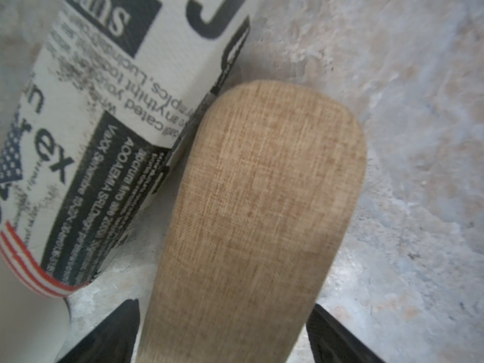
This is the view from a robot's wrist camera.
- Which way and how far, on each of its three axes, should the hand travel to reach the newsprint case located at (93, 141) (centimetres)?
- The move is 4.2 centimeters left, 7.2 centimeters up and 0.2 centimeters forward.
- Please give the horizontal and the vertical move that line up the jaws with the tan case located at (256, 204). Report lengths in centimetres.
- The offset is 1.0 centimeters right and 5.5 centimeters up.
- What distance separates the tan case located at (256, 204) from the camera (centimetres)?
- It's roughly 6.5 centimeters from the lens.
